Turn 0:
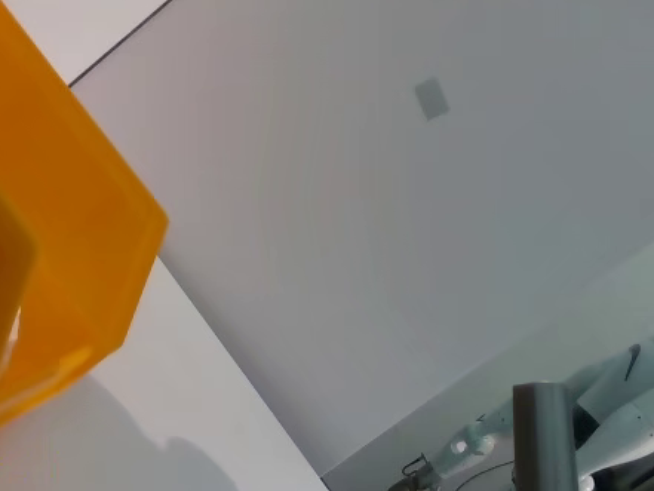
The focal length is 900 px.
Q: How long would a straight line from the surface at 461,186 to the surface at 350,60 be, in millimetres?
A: ~140 mm.
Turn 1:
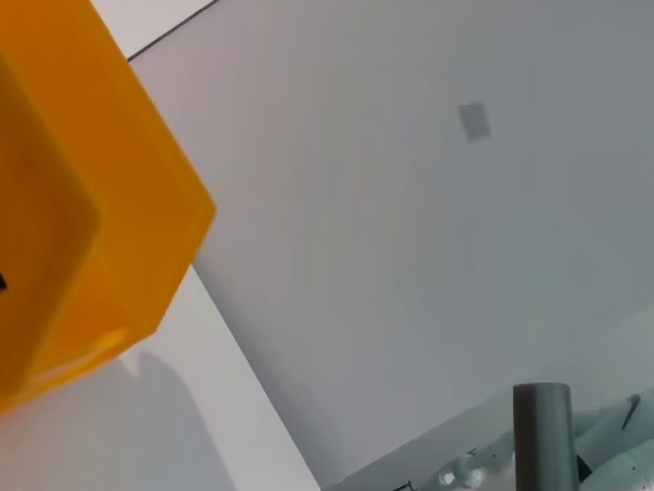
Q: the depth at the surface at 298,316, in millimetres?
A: ~777 mm.
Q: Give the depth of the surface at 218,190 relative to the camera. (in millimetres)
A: ~781 mm.
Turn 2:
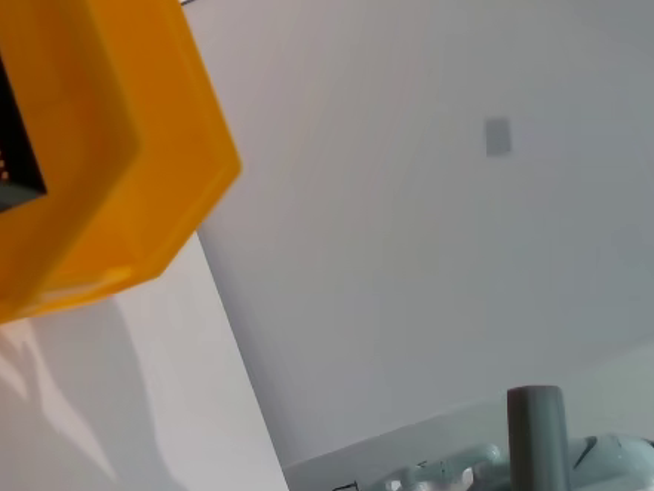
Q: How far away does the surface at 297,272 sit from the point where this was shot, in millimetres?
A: ~777 mm.
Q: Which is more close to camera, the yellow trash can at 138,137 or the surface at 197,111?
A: The yellow trash can at 138,137.
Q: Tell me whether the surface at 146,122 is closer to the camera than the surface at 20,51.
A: Nope.
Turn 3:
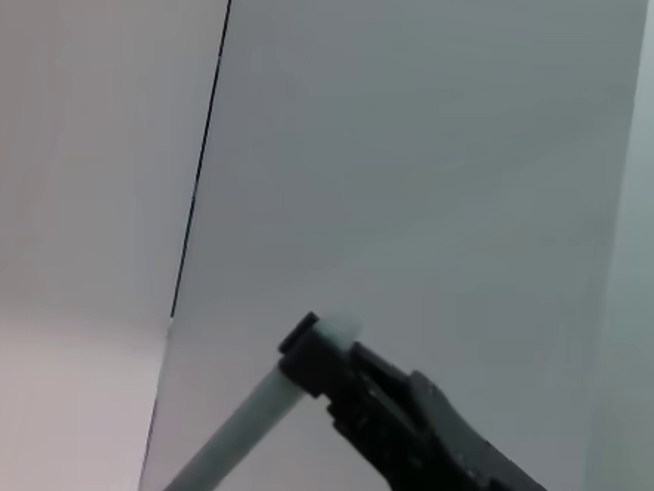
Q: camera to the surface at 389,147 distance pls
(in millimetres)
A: ~868 mm.
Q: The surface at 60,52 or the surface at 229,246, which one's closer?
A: The surface at 60,52.
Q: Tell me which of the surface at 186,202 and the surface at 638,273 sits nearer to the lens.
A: The surface at 186,202.
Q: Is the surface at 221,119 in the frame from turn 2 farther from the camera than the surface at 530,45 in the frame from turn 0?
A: Nope.
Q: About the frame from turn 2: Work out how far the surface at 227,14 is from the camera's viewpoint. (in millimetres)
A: ~777 mm.
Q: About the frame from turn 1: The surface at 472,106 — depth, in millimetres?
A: ~744 mm.
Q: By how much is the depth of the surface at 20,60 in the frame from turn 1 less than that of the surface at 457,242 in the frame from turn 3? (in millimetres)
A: 406 mm.
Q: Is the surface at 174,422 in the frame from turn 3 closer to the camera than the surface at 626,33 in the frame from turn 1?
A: Nope.
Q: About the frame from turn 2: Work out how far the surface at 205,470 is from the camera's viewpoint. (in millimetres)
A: ~580 mm.
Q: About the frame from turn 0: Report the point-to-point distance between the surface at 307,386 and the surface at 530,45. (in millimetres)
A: ~342 mm.
